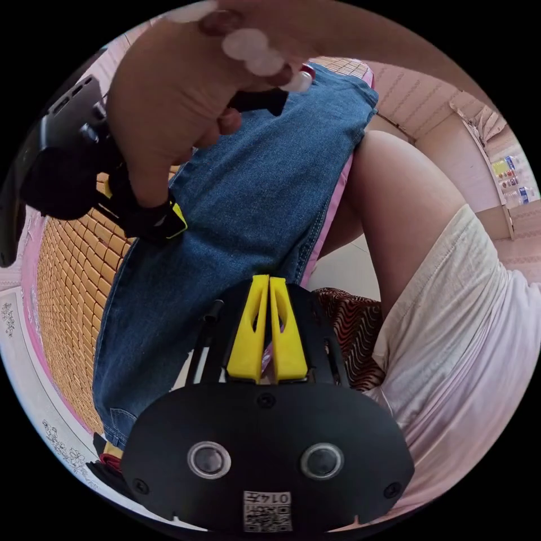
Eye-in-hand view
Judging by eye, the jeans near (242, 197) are 7.4 in from the camera.
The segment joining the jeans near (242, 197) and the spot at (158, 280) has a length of 6.1 in.
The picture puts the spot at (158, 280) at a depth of 6.9 in.
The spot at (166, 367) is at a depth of 6.8 in.
